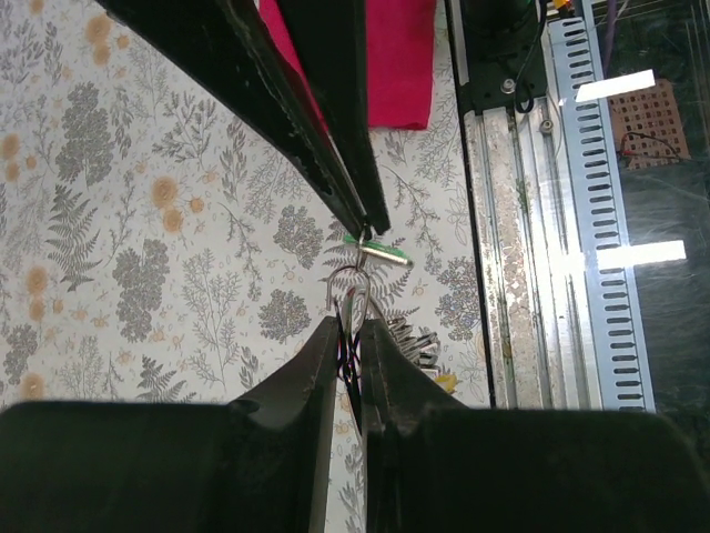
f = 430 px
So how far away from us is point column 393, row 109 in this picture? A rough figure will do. ~17 inches
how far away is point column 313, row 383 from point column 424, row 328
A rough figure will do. ~14 inches
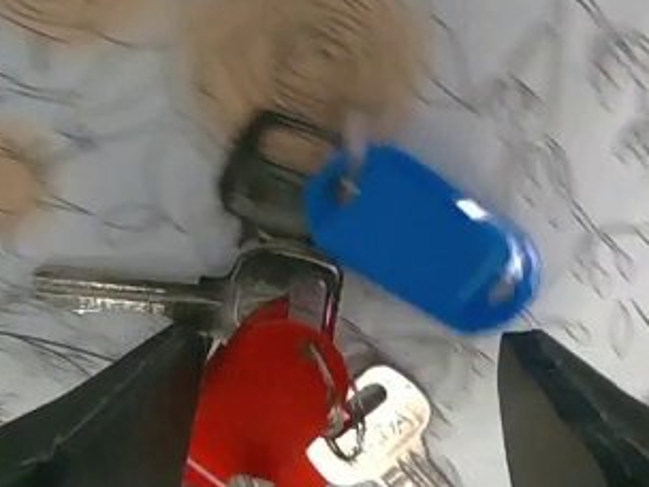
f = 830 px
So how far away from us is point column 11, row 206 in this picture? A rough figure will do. ~5 inches
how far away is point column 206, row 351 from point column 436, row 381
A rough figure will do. ~2 inches
